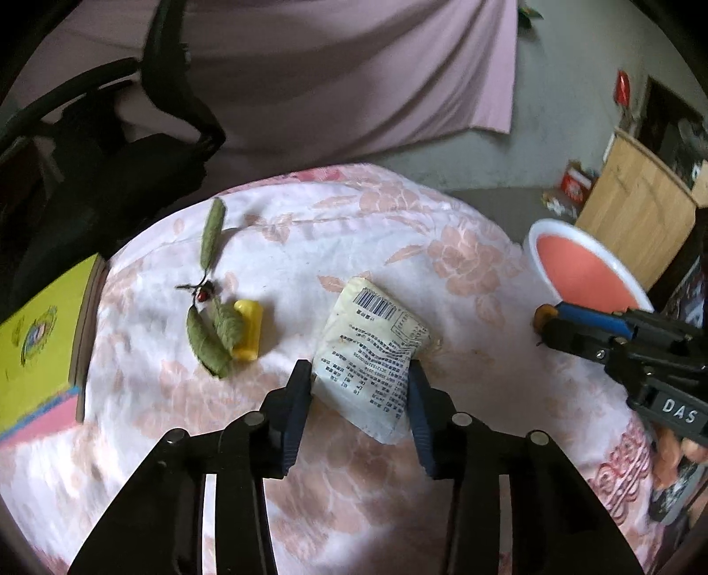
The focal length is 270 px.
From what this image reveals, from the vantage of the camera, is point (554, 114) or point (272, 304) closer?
point (272, 304)

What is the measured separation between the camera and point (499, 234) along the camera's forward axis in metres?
0.203

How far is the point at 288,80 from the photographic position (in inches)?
23.54

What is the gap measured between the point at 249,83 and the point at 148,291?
2.512ft

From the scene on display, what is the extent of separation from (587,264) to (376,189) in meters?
0.387

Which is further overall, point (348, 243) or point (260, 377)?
point (348, 243)

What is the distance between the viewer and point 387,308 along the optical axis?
0.129 metres

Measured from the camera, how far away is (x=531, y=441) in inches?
2.39

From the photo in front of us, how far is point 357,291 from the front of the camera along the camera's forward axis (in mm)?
136

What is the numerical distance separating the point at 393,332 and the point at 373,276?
4.9 centimetres

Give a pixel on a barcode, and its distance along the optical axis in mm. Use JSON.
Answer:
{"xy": [375, 303], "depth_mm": 130}

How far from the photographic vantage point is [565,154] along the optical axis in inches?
56.36

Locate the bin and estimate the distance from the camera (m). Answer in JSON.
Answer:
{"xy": [584, 270], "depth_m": 0.328}

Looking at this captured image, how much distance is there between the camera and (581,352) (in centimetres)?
10.4

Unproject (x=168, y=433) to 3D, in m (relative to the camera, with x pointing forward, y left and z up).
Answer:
(0.064, 0.059, -0.043)

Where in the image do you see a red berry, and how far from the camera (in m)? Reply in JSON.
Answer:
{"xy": [203, 295], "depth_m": 0.134}

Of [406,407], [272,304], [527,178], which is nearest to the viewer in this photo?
[406,407]

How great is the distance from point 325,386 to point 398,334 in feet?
0.134

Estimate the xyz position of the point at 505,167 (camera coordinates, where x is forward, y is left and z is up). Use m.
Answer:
(1.316, -0.899, 0.789)

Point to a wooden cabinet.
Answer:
(637, 208)

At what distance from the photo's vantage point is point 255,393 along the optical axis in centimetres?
11.1
